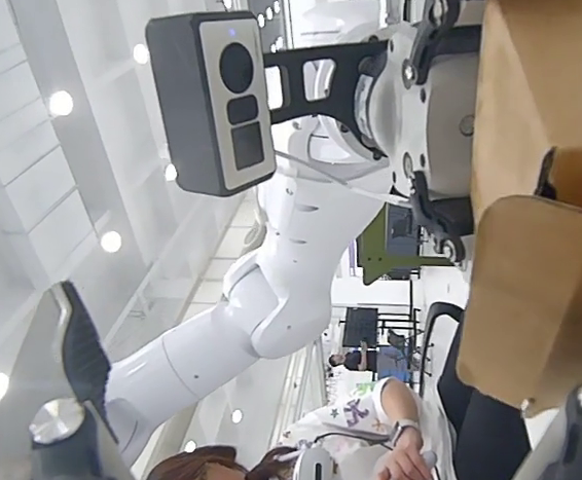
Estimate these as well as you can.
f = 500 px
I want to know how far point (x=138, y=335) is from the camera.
Approx. 5.53 m.

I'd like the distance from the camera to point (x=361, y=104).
Approx. 0.24 m.

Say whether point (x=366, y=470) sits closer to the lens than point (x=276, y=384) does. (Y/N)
Y.

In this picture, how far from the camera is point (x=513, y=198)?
Approx. 0.09 m.

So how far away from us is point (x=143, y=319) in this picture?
Approx. 5.64 m.

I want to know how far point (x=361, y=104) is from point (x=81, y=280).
Approx. 5.28 m.

